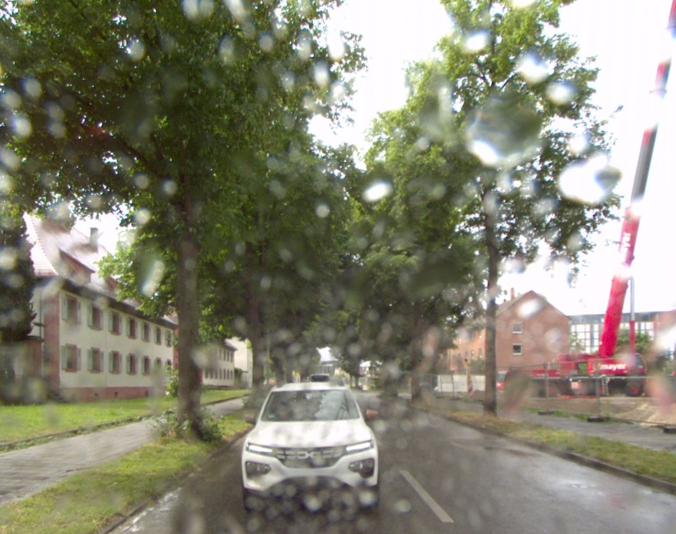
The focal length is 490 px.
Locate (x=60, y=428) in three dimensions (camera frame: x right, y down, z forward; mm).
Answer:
(-7532, 4277, 12277)

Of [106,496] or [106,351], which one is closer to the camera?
[106,496]

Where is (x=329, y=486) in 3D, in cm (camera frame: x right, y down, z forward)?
(-8, 232, 485)

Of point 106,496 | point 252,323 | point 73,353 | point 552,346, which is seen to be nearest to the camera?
point 106,496

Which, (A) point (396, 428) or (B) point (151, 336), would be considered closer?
(A) point (396, 428)

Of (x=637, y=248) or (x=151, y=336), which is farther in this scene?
(x=637, y=248)

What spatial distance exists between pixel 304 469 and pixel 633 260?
49454 mm

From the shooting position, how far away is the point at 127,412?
17.2 m

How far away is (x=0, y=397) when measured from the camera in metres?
21.4

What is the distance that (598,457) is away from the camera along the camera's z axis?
891cm

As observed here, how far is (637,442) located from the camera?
10807 millimetres

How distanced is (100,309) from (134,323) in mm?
6259

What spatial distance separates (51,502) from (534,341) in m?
64.1

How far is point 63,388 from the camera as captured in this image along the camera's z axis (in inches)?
1063

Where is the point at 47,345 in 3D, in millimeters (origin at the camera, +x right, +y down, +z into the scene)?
(-16517, 4376, 26756)

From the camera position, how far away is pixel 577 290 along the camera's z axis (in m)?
18.2

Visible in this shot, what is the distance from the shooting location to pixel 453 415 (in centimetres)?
1900

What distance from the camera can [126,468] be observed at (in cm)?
762

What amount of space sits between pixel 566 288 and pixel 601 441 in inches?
338

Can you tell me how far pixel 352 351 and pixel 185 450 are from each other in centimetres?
7058

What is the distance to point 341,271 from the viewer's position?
91.0 ft

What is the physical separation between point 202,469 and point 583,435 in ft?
32.6

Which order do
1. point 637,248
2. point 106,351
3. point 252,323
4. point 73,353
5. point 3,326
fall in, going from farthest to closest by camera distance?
point 637,248
point 106,351
point 73,353
point 3,326
point 252,323
